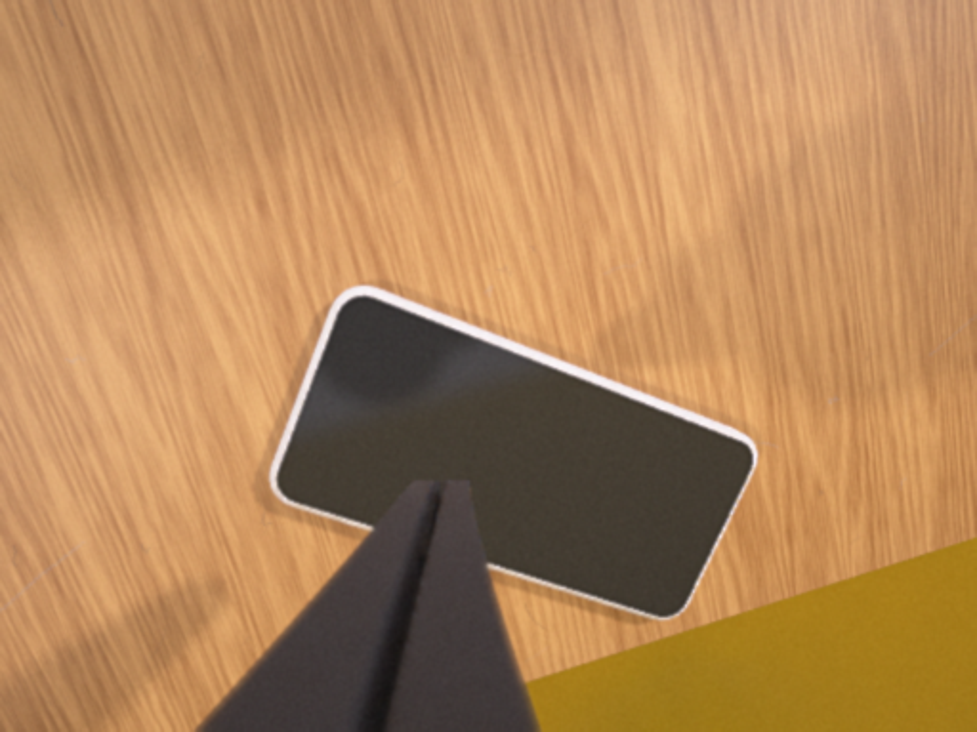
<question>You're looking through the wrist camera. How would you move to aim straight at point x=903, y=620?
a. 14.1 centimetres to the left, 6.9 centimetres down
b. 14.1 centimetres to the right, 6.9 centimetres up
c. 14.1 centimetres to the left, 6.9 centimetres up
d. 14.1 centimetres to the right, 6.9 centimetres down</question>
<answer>d</answer>
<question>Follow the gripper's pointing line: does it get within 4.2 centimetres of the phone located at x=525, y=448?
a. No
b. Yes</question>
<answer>b</answer>
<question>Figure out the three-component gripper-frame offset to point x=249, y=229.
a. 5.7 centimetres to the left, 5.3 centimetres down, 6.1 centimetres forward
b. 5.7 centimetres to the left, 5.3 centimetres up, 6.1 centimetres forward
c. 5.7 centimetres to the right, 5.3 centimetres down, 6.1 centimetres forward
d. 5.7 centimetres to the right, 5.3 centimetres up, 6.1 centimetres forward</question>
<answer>b</answer>
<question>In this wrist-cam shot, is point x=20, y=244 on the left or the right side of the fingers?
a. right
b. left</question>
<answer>b</answer>
